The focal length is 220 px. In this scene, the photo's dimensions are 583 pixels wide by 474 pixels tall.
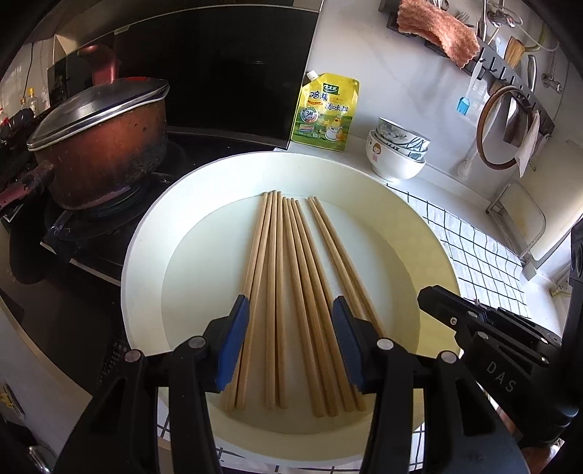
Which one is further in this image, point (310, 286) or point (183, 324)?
point (310, 286)

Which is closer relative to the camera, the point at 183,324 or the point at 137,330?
the point at 137,330

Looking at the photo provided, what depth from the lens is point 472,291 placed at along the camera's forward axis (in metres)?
0.28

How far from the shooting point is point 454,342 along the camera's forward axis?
0.14 m

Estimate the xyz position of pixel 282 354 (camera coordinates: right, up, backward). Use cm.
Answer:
(-0.7, -8.4, -15.5)

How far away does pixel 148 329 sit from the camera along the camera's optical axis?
120mm

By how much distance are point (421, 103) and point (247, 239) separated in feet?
1.62

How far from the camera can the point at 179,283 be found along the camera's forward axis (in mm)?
177

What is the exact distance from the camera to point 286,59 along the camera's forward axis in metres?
0.30

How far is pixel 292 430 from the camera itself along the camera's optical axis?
11.9 cm

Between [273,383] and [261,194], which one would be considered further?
[261,194]

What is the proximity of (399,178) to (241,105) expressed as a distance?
1.161ft

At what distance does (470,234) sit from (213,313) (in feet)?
1.62

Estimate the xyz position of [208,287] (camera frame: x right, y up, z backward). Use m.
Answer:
(-0.072, -0.037, -0.183)

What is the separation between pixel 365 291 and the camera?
0.21 m

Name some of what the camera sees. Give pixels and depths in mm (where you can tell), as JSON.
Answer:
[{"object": "long wooden chopsticks", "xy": [302, 291], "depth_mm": 194}, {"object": "yellow spouted seasoning pouch", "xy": [325, 109], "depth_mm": 414}, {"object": "dark stove", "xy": [90, 233]}, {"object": "wide cream-coloured round plate", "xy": [145, 255], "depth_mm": 144}, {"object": "steel lid", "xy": [91, 111]}]

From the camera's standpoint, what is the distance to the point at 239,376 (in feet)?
0.45

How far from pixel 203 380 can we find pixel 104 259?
22.4 centimetres
